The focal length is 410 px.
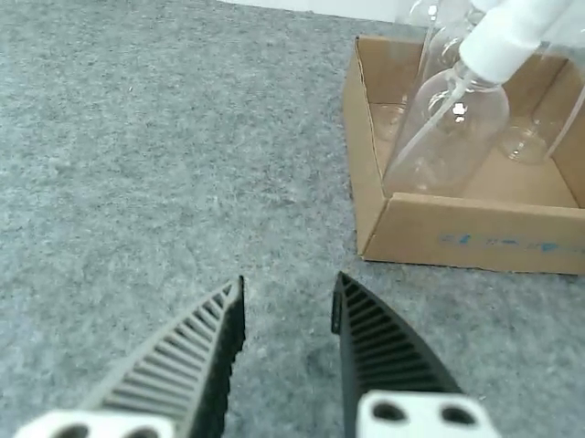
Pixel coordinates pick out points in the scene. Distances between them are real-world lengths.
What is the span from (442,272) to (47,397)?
0.210 m

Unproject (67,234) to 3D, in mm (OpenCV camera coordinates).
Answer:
(-123, 4, 226)

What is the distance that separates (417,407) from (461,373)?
146mm

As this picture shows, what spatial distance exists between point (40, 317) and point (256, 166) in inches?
5.83

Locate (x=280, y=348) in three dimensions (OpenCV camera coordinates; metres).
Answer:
(-0.006, 0.060, 0.202)

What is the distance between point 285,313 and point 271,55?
9.59 inches

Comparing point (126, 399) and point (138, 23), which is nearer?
point (126, 399)

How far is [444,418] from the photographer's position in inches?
3.04

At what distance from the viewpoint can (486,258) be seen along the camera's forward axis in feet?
0.769

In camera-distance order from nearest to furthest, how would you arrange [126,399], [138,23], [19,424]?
[126,399], [19,424], [138,23]

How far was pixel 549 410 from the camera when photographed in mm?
196

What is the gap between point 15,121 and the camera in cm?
27.8

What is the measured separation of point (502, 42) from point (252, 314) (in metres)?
0.169

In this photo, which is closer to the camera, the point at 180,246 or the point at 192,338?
the point at 192,338

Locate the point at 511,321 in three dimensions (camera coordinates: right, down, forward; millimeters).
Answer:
(118, 51, 223)

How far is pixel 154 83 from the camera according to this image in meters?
0.317

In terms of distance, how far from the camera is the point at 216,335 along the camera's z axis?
102 millimetres

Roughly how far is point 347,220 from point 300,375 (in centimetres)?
10.0

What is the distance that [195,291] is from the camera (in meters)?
0.214

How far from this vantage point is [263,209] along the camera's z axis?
0.251m

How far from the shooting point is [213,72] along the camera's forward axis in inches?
13.16

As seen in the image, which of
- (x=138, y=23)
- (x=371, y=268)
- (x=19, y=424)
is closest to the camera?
(x=19, y=424)
